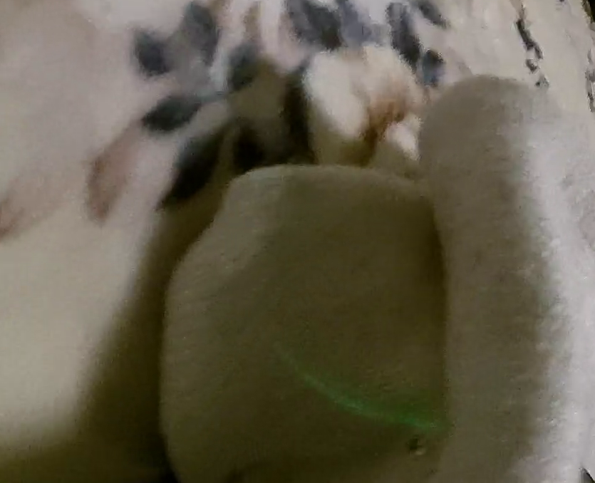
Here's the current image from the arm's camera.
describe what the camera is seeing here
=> A dim, blurry close-up of pale, fuzzy-looking soft shapes resting on a light fabric with a leaf and flower print, with a thin green line of light across one of them.
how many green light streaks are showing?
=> There is one green streak.
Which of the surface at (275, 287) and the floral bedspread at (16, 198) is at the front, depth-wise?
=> the floral bedspread at (16, 198)
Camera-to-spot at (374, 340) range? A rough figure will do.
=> approx. 0.08 metres
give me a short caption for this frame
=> Pale soft shapes on printed fabric
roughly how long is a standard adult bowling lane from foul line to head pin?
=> 60 feet, about 18.3 m
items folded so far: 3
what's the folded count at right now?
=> 3 items
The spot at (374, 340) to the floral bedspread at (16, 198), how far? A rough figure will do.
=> approx. 0.07 metres
